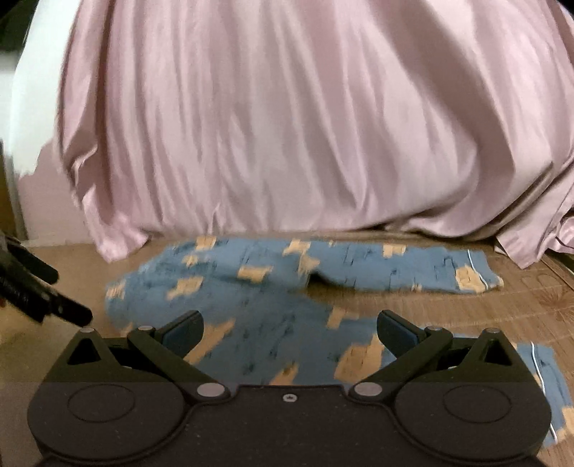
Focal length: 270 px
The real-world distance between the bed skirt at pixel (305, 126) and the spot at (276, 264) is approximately 0.29 metres.
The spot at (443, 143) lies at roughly 0.40 metres from the camera.
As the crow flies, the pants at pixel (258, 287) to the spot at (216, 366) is 0.14 metres.
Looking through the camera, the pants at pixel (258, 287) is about 0.35 metres away.
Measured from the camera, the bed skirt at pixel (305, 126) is 0.49 metres away.
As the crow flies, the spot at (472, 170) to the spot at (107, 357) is 0.53 metres.
